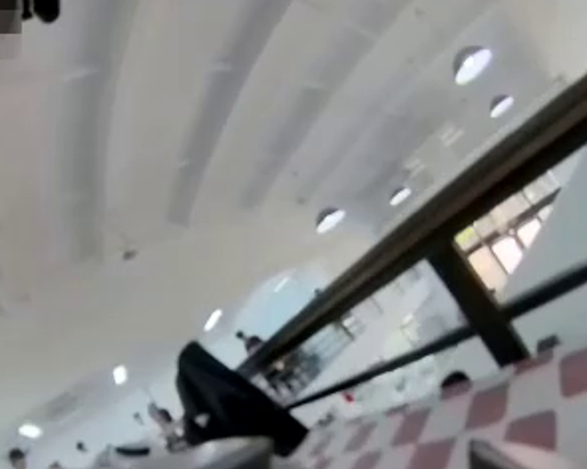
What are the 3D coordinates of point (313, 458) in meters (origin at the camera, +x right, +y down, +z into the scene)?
(0.023, 0.467, 0.524)

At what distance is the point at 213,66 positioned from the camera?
10.650 ft

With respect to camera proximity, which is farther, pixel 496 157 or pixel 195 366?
pixel 195 366

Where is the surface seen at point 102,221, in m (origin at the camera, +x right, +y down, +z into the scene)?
(-2.491, -0.244, 3.810)

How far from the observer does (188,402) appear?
0.718m

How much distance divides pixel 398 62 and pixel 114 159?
4.126 meters

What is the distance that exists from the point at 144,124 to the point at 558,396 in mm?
3850

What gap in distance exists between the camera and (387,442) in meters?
0.392

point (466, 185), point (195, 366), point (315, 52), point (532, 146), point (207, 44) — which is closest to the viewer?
point (532, 146)

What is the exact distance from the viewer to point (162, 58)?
9.118ft

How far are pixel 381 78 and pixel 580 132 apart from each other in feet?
16.336

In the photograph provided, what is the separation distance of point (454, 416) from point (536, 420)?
0.451 feet

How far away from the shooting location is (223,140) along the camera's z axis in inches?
164.75

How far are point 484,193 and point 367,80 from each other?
476.6 centimetres

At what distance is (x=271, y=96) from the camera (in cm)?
402.8

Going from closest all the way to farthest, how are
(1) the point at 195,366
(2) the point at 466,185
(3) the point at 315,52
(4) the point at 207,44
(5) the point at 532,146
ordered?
(5) the point at 532,146, (2) the point at 466,185, (1) the point at 195,366, (4) the point at 207,44, (3) the point at 315,52

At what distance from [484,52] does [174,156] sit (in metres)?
3.880

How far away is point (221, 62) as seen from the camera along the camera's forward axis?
3263 mm

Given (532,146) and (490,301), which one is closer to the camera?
(532,146)

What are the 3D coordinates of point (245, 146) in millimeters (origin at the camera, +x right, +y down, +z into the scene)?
(-712, -1301, 4540)

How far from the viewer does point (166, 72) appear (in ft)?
9.640

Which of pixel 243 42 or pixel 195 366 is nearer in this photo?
pixel 195 366

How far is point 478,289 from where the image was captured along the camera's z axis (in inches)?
17.13
